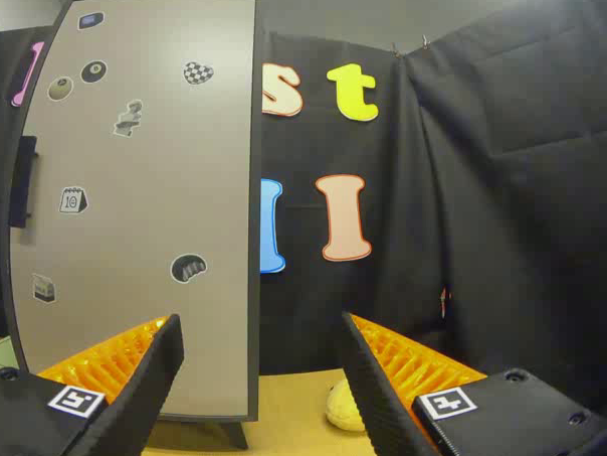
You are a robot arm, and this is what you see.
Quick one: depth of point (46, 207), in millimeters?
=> approx. 340 mm
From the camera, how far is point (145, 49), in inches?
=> approx. 14.9 in
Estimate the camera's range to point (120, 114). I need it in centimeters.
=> approx. 37.0 cm
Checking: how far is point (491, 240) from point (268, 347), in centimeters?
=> approx. 81.7 cm
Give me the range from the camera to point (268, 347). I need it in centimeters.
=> approx. 106.8 cm
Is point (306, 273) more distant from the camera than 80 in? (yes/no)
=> no
